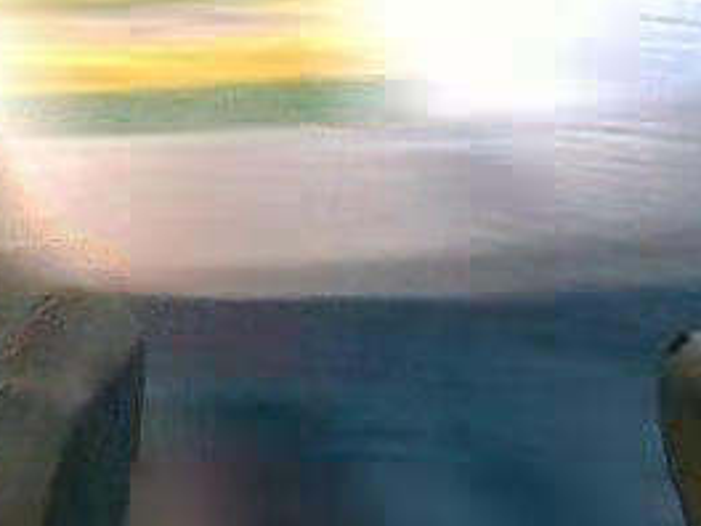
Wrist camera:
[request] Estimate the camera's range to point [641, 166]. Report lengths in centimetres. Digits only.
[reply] 26.8
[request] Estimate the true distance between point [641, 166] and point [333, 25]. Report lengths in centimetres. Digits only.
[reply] 8.4
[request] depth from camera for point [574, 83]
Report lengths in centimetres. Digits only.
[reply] 24.8
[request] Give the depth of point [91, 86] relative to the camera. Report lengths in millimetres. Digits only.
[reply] 264
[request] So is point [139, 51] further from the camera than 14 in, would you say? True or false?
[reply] false
